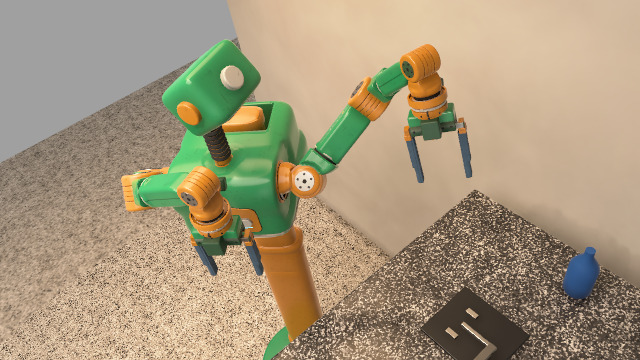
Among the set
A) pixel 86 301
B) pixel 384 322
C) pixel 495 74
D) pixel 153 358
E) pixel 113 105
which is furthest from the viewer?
pixel 113 105

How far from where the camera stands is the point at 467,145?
36.88 inches

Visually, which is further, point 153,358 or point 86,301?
point 86,301

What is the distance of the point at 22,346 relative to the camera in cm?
240.1

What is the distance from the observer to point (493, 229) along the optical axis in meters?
1.351

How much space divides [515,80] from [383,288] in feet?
1.992

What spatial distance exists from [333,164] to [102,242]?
211.6 centimetres

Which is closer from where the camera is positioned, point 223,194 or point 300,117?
point 223,194

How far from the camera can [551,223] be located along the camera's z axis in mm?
1446

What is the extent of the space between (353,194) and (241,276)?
0.677 meters

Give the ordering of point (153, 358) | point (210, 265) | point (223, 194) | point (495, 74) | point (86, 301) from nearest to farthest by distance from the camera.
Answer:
point (210, 265), point (223, 194), point (495, 74), point (153, 358), point (86, 301)

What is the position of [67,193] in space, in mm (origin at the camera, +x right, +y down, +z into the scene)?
(-1528, 82, 3109)

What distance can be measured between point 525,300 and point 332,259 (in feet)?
4.450

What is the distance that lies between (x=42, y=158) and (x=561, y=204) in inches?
126.00

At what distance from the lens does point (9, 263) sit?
9.119 feet

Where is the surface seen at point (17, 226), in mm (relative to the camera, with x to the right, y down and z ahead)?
(-1750, 269, 2972)

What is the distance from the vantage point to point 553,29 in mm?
1104

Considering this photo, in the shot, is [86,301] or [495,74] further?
[86,301]

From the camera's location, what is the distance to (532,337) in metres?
1.136

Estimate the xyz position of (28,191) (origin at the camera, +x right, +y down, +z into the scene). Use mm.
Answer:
(-1802, 71, 3177)

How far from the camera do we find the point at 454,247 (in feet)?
4.364

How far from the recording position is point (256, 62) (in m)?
2.432

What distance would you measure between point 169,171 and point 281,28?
1119mm
